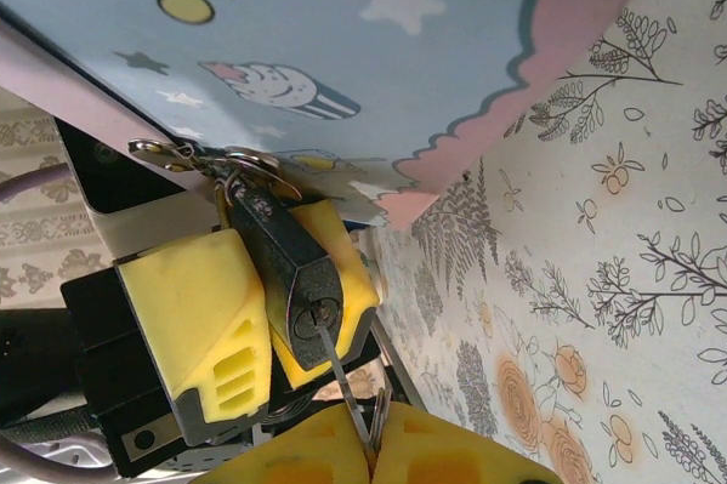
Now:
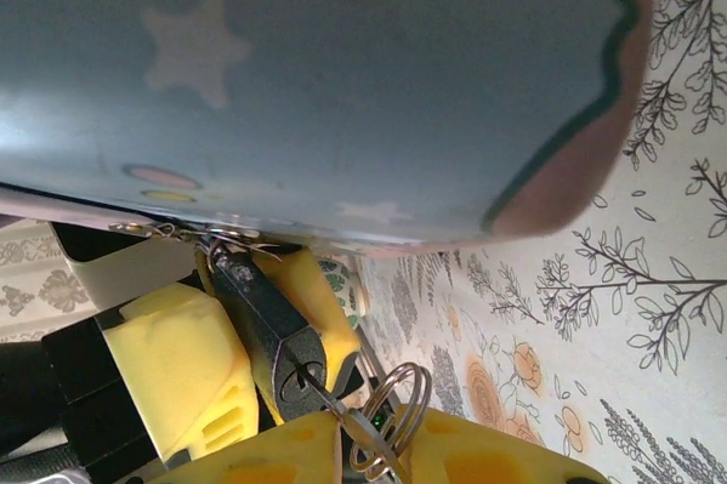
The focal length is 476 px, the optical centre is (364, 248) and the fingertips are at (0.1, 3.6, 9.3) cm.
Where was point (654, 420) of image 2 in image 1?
[726, 439]
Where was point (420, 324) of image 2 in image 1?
[446, 317]
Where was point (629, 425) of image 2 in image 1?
[693, 441]
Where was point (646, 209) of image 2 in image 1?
out of view
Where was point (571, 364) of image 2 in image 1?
[624, 372]
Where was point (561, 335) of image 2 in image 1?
[615, 341]
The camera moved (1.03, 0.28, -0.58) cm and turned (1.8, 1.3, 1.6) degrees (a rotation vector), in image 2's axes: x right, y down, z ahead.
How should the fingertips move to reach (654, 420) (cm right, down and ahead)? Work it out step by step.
In image 1: (726, 439)
Lens distortion: small
With the camera's turn undone = (726, 439) rotated by (-1.8, -1.3, -1.6) degrees = (719, 443)
Shift in x = 719 - 654 = 65 px
Pixels from centre = 719 - 364 = 355 px
Depth = (focal length * move right - pixels from centre * move ahead) / shift = (476 * 1.03 - 355 * (-0.58)) / 65 = (490.28 - (-205.9)) / 65 = 696.18 / 65 = 10.7 cm
Right of the camera = (x - centre x) * depth / focal length = (654 - 364) * 10.7 / 476 = 6.5 cm
Down from the camera = (y - centre y) * depth / focal length = (420 - 248) * 10.7 / 476 = 3.9 cm
From the fingertips = (right, down, depth) - fingertips = (6.5, 3.9, 10.7) - (0.1, 3.6, 9.3) = (6.4, 0.3, 1.4) cm
Would the fingertips close on that exact spot? no
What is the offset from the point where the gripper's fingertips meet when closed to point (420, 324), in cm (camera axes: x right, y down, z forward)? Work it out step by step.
In image 1: (446, 317)
Lens distortion: small
With the camera's turn undone = (446, 317) rotated by (-1.8, -1.3, -1.6) degrees = (437, 330)
Shift in x = 437 - 420 = 17 px
Pixels from centre = 437 - 364 = 73 px
Depth = (focal length * move right - pixels from centre * move ahead) / shift = (476 * 1.03 - 73 * (-0.58)) / 17 = (490.28 - (-42.34)) / 17 = 532.62 / 17 = 31.3 cm
Right of the camera = (x - centre x) * depth / focal length = (420 - 364) * 31.3 / 476 = 3.7 cm
Down from the camera = (y - centre y) * depth / focal length = (324 - 248) * 31.3 / 476 = 5.0 cm
From the fingertips = (right, down, depth) - fingertips = (3.7, 5.0, 31.3) - (0.1, 3.6, 9.3) = (3.6, 1.4, 22.0) cm
Would the fingertips close on that exact spot? no
